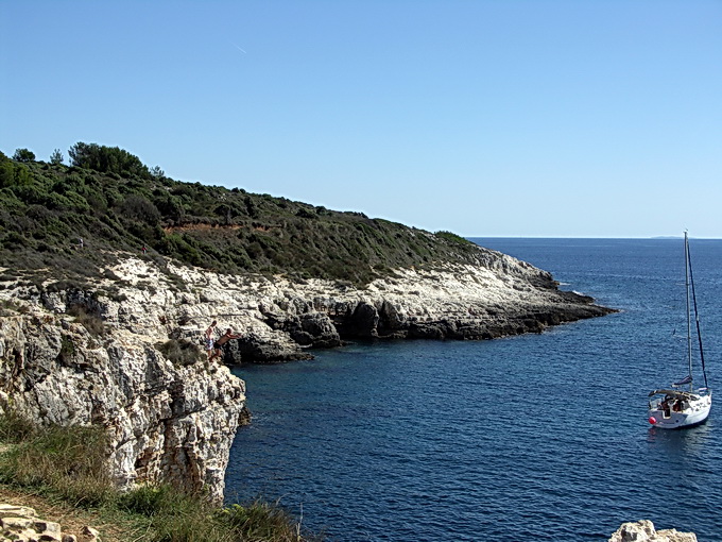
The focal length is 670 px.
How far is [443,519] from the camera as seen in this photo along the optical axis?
2406 centimetres

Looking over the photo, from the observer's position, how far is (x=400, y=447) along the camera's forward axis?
31328 millimetres

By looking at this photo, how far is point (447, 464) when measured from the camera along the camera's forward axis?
95.8 feet

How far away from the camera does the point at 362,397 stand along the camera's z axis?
4025cm

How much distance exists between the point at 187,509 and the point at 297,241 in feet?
208

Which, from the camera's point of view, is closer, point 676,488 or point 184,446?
point 184,446

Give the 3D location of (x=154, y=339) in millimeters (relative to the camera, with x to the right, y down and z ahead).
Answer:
(-6727, 2231, 21969)

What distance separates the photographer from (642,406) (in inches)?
1522

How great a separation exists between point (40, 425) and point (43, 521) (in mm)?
7211

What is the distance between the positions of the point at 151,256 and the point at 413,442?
27.7 m

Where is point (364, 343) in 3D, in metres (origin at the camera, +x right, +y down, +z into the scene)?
(0.32, 6.26, 58.00)

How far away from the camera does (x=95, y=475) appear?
1138 centimetres

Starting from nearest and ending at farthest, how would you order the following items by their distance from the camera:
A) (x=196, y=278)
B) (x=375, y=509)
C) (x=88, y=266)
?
(x=375, y=509) < (x=88, y=266) < (x=196, y=278)

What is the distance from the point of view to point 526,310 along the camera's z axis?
70.8 metres

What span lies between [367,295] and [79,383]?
4594 cm

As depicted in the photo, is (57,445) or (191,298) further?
(191,298)

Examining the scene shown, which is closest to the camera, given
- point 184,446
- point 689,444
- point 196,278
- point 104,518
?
point 104,518

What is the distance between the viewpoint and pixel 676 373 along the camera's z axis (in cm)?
4681

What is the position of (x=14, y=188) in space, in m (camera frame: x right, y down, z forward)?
(-27.36, -6.49, 53.22)

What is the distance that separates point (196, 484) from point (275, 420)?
1503 cm

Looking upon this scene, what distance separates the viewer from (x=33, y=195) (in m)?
52.8

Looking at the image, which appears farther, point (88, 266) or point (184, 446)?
point (88, 266)

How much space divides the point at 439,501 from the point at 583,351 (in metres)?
33.3
